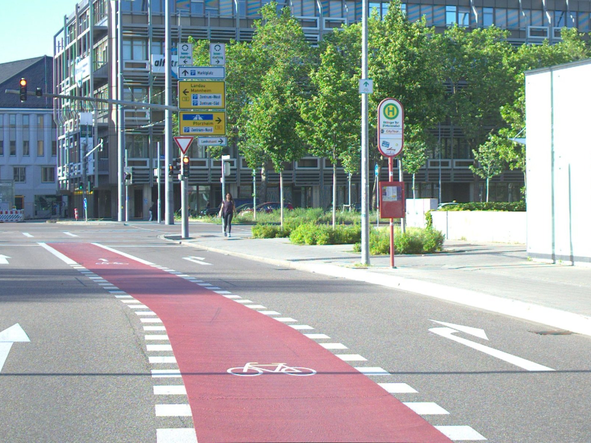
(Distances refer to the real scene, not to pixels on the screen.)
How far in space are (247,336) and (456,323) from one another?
3154 millimetres

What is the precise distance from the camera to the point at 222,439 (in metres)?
8.08

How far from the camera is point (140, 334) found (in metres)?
14.2

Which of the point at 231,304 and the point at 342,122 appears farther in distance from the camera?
the point at 342,122

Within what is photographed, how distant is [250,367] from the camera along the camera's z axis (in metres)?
11.4

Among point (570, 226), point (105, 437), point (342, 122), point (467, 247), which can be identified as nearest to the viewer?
point (105, 437)

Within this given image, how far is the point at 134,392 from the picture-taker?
986 centimetres

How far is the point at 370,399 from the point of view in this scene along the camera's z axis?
9644 millimetres

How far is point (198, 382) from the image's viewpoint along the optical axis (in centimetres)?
1054

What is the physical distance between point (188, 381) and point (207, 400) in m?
0.99

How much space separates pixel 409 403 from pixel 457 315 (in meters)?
7.59

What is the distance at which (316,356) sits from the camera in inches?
489

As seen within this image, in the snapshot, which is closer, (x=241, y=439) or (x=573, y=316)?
(x=241, y=439)

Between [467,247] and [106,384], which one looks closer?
[106,384]

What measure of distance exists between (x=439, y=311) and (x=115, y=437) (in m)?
10.1

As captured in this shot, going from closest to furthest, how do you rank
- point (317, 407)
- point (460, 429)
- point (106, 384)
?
point (460, 429), point (317, 407), point (106, 384)

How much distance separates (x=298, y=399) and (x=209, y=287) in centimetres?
1219

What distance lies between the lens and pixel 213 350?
12671mm

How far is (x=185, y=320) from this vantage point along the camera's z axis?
51.7 ft

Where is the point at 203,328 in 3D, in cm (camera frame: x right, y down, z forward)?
(-107, 124, 1477)

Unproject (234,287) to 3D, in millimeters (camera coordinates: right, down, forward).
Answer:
(-1060, 1127, 21946)

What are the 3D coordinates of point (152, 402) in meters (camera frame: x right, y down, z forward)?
(-1.06, 1.33, 9.40)

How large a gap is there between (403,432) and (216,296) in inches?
463
